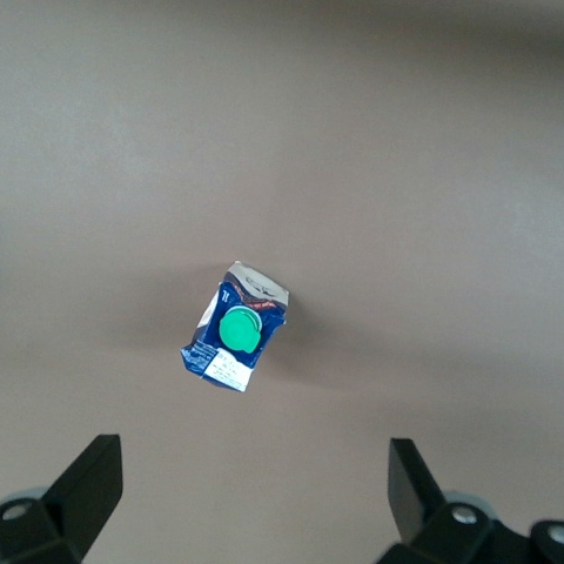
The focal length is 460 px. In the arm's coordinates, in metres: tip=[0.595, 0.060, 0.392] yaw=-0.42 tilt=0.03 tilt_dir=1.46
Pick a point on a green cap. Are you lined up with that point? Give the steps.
Green cap: at (241, 326)
Going straight down, the gripper lands at: (281, 305)
Gap right in the picture ≈ -0.027 m
Gap up in the picture ≈ 0.010 m, ignoring height (the point only appears below the landing spot because of the viewpoint)
Picture right, in the arm's axes = (cos(yaw), sin(yaw)) = (cos(-0.42), sin(-0.42)) = (0.913, -0.408)
Picture up, in the arm's axes = (-sin(yaw), cos(yaw)) = (0.408, 0.913)
Move = gap right × picture right + gap up × picture up = -0.027 × (0.913, -0.408) + 0.010 × (0.408, 0.913) = (-0.021, 0.020) m
Goal = tip + move = (0.595, 0.060) + (-0.021, 0.020) = (0.574, 0.080) m
Distance to move = √((-0.021)² + 0.020²) = 0.029 m
Lined up (within 0.02 m)? 0.029 ≥ 0.02, so no
